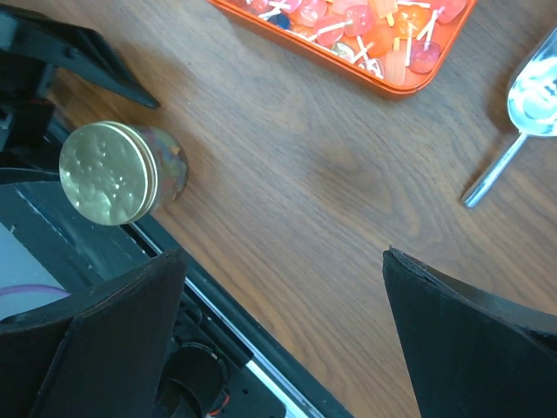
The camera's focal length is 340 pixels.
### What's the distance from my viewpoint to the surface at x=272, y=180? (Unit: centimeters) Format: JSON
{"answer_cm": 31.1}

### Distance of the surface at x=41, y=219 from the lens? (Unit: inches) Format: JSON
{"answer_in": 14.8}

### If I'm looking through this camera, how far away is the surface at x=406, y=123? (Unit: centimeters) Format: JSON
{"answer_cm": 27.5}

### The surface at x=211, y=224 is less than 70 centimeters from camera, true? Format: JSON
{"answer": true}

